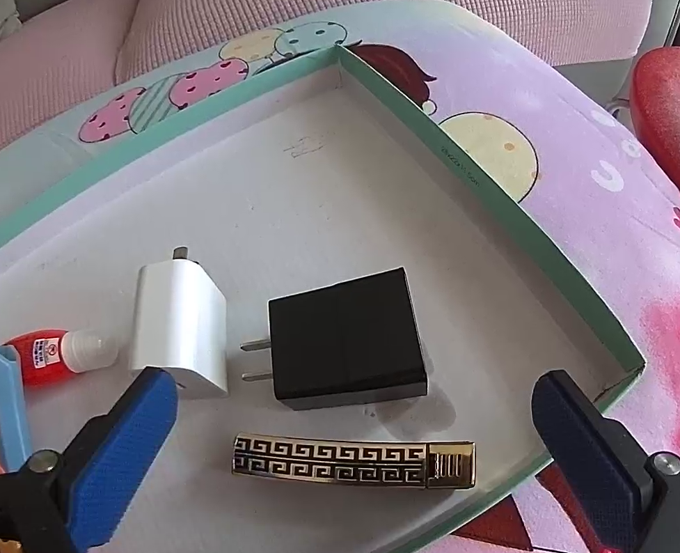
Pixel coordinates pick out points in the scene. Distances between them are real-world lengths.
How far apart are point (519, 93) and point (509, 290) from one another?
138 mm

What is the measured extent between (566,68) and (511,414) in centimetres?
56.9

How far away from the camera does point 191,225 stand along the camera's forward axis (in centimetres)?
20.9

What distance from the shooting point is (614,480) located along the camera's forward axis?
0.063 meters

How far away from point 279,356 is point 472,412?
0.240 feet

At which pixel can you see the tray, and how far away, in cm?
(483,180), 16.8 cm

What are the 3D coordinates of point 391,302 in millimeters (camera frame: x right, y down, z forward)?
(17, 9, 142)

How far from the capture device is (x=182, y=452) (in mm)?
154

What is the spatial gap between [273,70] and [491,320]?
0.175 m

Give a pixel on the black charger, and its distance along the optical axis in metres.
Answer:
(347, 336), 0.140 metres

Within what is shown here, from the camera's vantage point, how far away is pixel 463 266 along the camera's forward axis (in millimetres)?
177

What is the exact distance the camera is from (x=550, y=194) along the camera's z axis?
0.611 feet

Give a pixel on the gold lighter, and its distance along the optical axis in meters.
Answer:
(354, 463), 0.127 meters

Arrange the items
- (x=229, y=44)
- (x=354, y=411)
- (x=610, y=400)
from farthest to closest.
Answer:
1. (x=229, y=44)
2. (x=354, y=411)
3. (x=610, y=400)

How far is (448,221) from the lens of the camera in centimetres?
18.9

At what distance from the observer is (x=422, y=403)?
6.01 inches

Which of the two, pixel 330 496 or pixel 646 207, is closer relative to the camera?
pixel 330 496

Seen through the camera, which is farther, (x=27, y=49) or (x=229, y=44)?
(x=27, y=49)

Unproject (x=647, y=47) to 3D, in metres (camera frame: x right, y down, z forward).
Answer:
(0.575, -0.416, 0.559)

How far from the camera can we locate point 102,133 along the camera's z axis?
10.77 inches
